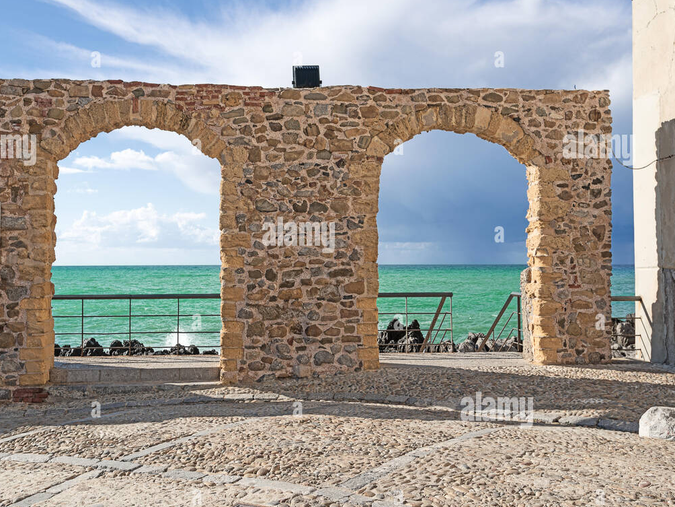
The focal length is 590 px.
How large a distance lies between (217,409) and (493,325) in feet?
19.6

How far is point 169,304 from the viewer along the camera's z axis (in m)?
32.4

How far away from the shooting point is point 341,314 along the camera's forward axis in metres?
7.70

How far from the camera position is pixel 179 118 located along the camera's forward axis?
751 centimetres

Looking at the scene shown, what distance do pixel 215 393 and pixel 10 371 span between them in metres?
2.59

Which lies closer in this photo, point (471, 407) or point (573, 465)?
point (573, 465)

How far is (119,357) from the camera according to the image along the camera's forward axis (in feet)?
30.1

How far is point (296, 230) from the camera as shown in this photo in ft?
25.2

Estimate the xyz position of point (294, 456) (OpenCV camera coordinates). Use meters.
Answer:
(-0.31, 1.44, 4.15)

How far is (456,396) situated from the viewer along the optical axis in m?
6.64

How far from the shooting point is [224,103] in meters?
7.61

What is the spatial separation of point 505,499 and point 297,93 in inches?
229

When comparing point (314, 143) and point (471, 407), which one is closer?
point (471, 407)

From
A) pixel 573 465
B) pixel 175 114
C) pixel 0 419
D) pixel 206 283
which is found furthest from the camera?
pixel 206 283

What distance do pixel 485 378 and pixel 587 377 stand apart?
4.33 ft

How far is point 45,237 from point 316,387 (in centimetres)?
388

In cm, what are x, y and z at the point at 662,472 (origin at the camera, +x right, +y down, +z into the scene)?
(211, 142, 396)

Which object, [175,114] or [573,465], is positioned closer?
[573,465]

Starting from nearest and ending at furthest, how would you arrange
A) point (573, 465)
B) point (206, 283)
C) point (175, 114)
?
point (573, 465) → point (175, 114) → point (206, 283)

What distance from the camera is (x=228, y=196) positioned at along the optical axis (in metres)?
7.54

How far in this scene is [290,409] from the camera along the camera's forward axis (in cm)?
615

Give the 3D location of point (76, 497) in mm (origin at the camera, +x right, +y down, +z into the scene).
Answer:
(-1529, 1429, 3330)

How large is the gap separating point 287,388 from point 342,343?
3.23ft
